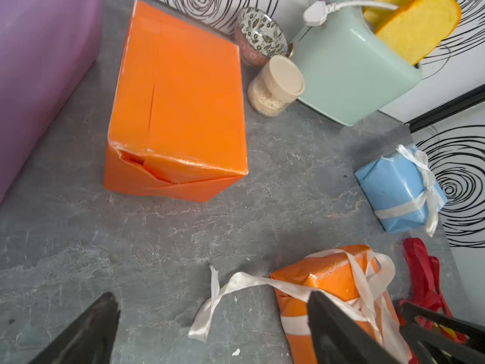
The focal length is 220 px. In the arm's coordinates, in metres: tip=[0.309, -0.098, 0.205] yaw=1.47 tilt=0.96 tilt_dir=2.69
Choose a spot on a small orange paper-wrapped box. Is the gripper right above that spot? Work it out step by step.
Small orange paper-wrapped box: at (176, 145)
Going straight down, the gripper lands at: (134, 286)
Offset right in the image ~ 0.005 m
Offset up in the image ~ 0.114 m
Image right, in the arm's axes = (cos(yaw), sin(yaw)) = (cos(1.47), sin(1.47)) = (0.101, 0.995)
Image up, in the arm's axes = (-sin(yaw), cos(yaw)) = (-0.995, 0.101)
Move = offset right * image right + offset up * image up = 0.005 * (0.101, 0.995) + 0.114 * (-0.995, 0.101) = (-0.113, 0.016) m
Target = tip + move = (0.309, -0.098) + (-0.113, 0.016) = (0.196, -0.082) m
Distance to move = sqrt((-0.113)**2 + 0.016**2) = 0.114 m
Lined up (within 0.02 m)? 0.114 >= 0.02, so no
